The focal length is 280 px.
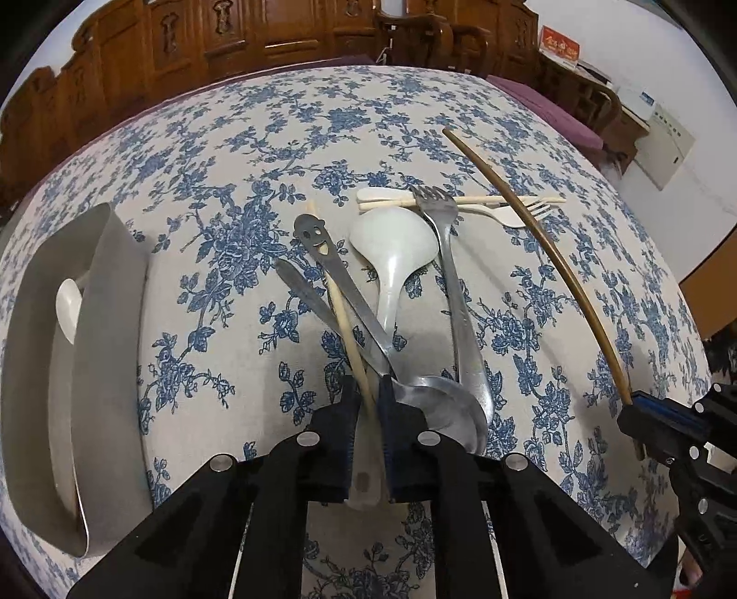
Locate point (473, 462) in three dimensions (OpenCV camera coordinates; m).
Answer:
(0.029, 0.041, 0.067)

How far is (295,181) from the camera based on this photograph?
0.199 m

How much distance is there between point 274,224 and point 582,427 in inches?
9.35

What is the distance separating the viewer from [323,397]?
0.130 meters

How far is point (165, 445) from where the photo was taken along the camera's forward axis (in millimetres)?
109

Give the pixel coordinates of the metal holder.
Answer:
(108, 332)

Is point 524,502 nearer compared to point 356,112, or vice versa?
point 524,502

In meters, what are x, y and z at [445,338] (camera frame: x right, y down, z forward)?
(0.041, 0.013, 0.147)

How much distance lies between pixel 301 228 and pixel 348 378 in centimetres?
10.5

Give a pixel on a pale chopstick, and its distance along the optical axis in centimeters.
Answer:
(343, 318), 14.6 centimeters

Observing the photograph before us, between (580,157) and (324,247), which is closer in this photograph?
(324,247)

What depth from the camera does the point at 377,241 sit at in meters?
0.149

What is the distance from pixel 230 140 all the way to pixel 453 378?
11.94 inches

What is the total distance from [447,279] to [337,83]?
0.381 m

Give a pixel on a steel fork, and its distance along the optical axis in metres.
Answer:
(453, 286), 0.157 metres

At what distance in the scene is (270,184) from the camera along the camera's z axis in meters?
0.195

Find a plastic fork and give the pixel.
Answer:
(511, 214)

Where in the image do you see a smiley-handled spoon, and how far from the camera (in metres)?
(336,272), 0.159 metres

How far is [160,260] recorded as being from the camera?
0.160 metres

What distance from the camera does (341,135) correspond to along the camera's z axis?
9.34 inches

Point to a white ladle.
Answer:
(391, 249)

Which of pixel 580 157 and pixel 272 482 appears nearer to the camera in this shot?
pixel 272 482

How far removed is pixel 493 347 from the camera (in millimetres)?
146
